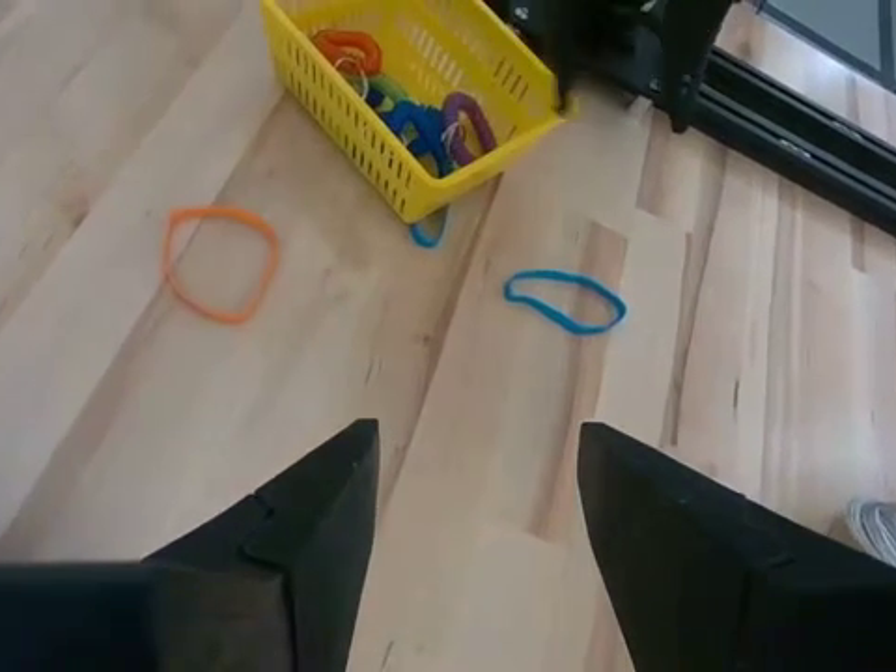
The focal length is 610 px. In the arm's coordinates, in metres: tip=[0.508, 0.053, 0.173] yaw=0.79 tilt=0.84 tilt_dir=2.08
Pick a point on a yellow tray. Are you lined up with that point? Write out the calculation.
Yellow tray: pixel (452, 49)
Where the gripper would land if lowered vertically: (333, 547)
Error right in the image: about 0.047 m
Error up in the image: about 0.296 m
Image right, in the arm's axes = (cos(yaw), sin(yaw)) = (cos(0.79), sin(0.79)) = (0.704, 0.710)
Image up, in the arm's axes = (-sin(yaw), cos(yaw)) = (-0.710, 0.704)
Move = error right * image right + error up * image up = 0.047 * (0.704, 0.710) + 0.296 * (-0.710, 0.704) = (-0.177, 0.242) m
Target = tip + move = (0.508, 0.053) + (-0.177, 0.242) = (0.331, 0.295) m
Distance to move = sqrt((-0.177)^2 + 0.242^2) = 0.300 m
Lined up (within 0.02 m)? 0.300 >= 0.02, so no
